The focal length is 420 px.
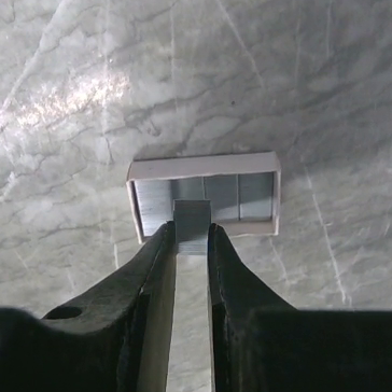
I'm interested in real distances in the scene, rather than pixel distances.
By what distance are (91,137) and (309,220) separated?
0.09m

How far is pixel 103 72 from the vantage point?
0.456ft

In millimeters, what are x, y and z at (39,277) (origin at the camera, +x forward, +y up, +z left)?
(194, -37, 71)

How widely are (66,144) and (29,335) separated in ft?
0.41

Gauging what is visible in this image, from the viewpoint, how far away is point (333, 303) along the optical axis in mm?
208

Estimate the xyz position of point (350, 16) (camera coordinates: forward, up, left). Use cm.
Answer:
(12.9, 5.6, -4.8)

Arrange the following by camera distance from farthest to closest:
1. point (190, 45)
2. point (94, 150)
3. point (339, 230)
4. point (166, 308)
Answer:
point (339, 230)
point (94, 150)
point (190, 45)
point (166, 308)

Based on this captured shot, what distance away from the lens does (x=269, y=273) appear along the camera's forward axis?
19.5cm

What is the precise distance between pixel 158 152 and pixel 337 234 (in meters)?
0.09

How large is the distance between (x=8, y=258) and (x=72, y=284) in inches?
1.20

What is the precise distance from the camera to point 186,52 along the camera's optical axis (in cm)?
13.5

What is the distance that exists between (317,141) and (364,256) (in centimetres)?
6.7

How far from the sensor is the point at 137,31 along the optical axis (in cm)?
13.2

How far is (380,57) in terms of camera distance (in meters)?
0.14

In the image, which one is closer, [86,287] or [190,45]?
[190,45]

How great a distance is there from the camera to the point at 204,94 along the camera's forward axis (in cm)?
14.4

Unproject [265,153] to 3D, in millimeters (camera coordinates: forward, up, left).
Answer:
(157, 16, -26)

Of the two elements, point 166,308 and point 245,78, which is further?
point 245,78

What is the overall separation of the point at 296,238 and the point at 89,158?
92mm

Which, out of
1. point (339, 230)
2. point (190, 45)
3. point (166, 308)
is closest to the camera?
point (166, 308)

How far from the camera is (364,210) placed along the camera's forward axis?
174 millimetres

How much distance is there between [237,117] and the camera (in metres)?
0.15
